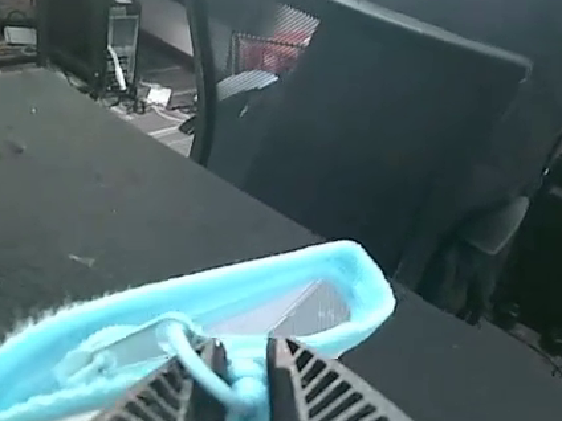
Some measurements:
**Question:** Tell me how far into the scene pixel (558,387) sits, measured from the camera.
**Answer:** 44.9 centimeters

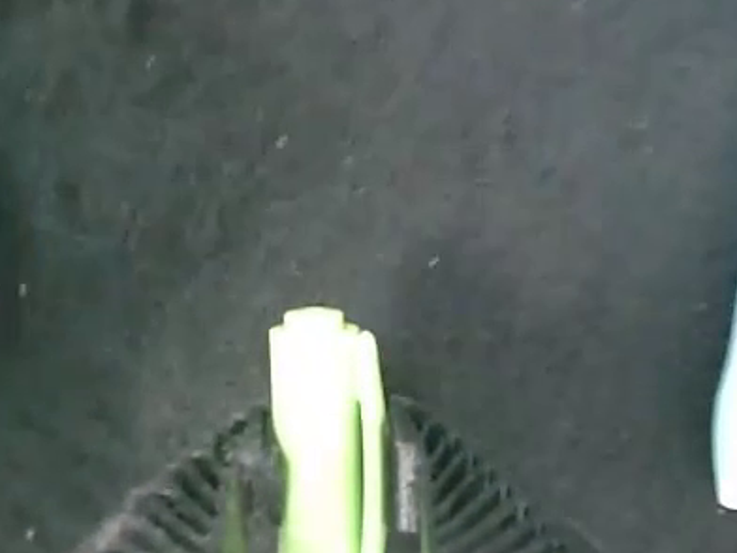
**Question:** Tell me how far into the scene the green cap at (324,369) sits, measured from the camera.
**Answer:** 12.1 centimeters

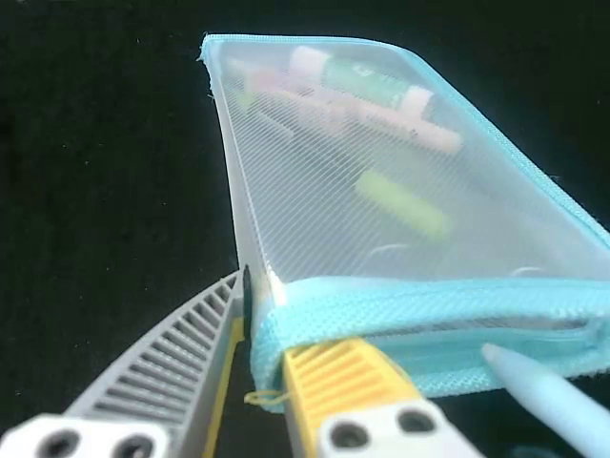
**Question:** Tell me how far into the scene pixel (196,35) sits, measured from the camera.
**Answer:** 27.2 centimeters

